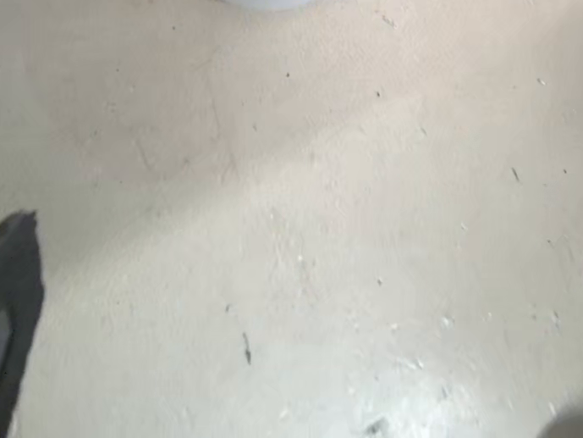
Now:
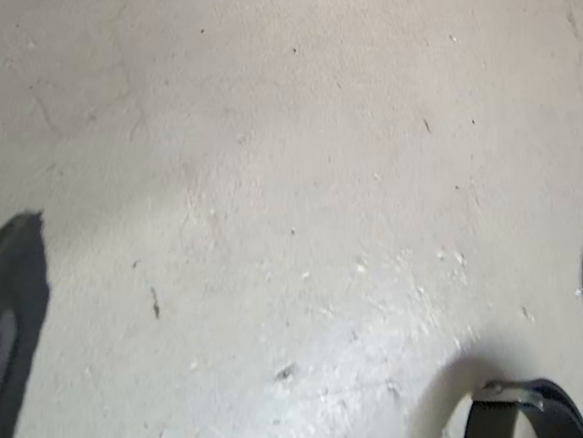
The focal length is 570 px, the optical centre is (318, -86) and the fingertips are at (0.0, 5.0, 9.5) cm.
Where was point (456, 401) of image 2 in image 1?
out of view
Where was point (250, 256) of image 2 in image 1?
[338, 305]
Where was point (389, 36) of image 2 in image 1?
[474, 80]
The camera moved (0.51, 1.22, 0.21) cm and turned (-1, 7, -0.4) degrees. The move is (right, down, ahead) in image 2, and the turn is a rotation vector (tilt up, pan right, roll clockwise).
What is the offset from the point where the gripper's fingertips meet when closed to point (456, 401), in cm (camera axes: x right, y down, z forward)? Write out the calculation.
Same point in image 1: out of view, so can't triangulate
Estimated depth ~ 20.5 cm
Right of the camera ~ 5.0 cm
Down from the camera ~ 16.5 cm
Offset = (right, down, depth) - fingertips = (5.0, 16.5, 20.5) - (0.0, 5.0, 9.5) = (5.0, 11.5, 11.0) cm
Between the fingers? no
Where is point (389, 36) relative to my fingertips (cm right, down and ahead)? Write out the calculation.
Same point in image 1: (474, 80)
Lens distortion: small, but non-square pixels can throw off triangulation
Estimated depth ~ 25.0 cm
Right of the camera ~ 3.1 cm
Down from the camera ~ 5.0 cm
Offset = (right, down, depth) - fingertips = (3.1, 5.0, 25.0) - (0.0, 5.0, 9.5) = (3.1, 0.0, 15.5) cm
Between the fingers? no
